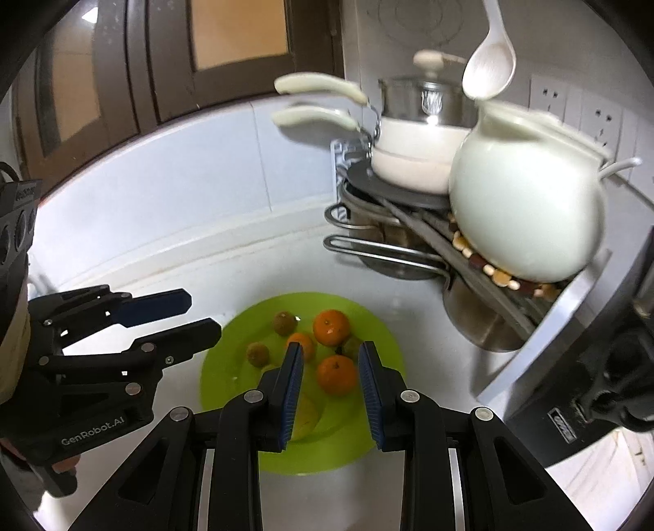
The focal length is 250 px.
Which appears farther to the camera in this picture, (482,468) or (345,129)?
(345,129)

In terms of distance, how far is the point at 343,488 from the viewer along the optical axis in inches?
6.64

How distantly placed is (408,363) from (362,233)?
177mm

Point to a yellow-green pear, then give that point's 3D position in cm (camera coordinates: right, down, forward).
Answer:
(307, 413), at (-2.0, 11.2, 19.1)

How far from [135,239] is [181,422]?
46.5cm

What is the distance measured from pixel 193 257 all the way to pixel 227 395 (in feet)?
0.970

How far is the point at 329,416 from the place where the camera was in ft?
0.722

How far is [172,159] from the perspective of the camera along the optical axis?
1.041 feet

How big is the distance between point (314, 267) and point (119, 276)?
406 millimetres

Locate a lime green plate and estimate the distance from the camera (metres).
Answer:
[229,368], 0.258 metres

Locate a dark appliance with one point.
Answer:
(593, 368)

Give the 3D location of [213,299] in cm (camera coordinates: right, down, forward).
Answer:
(-17.9, 3.0, 35.5)

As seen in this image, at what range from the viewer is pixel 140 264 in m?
0.388

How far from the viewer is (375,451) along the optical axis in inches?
7.63

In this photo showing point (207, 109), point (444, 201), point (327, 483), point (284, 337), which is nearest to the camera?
point (327, 483)

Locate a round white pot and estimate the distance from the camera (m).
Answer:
(527, 204), 0.120 m

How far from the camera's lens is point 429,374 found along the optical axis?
0.250 metres

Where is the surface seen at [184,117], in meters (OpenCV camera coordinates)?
(-0.262, -0.289, 0.323)

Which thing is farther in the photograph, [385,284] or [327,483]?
[385,284]

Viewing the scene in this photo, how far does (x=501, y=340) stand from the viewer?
0.787ft

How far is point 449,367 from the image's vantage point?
0.253m
